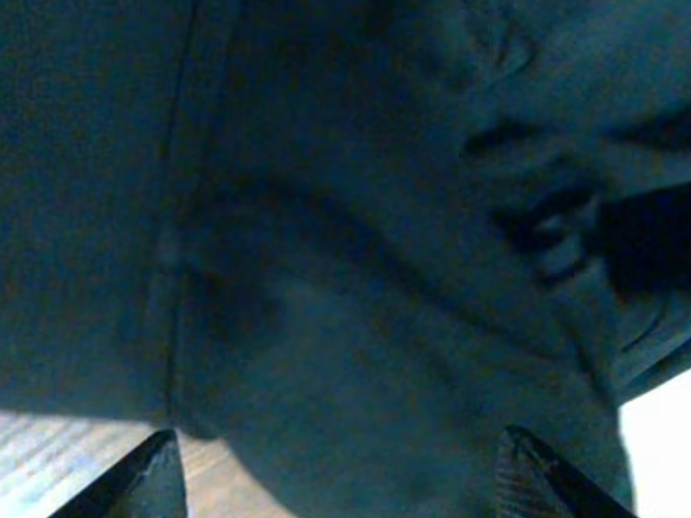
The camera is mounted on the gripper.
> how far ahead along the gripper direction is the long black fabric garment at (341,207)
Roughly 88 mm.
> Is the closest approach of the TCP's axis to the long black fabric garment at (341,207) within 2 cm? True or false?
True.
